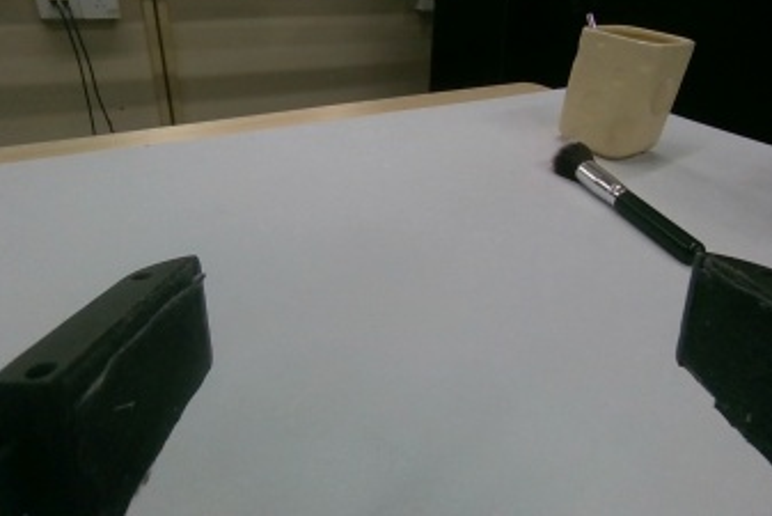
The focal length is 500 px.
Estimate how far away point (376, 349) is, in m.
0.24
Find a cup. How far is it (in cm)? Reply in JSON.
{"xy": [631, 63], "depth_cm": 43.2}
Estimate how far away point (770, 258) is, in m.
0.35
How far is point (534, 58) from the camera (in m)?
1.35
